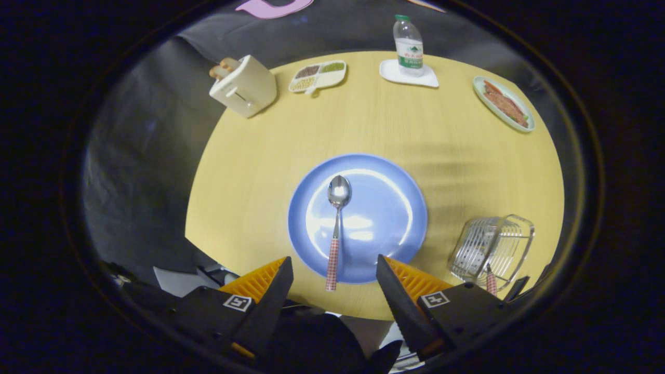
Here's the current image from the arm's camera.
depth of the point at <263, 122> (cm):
34
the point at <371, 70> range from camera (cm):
31
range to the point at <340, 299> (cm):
23
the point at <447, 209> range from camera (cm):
21
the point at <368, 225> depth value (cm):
24
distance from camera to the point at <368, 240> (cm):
24
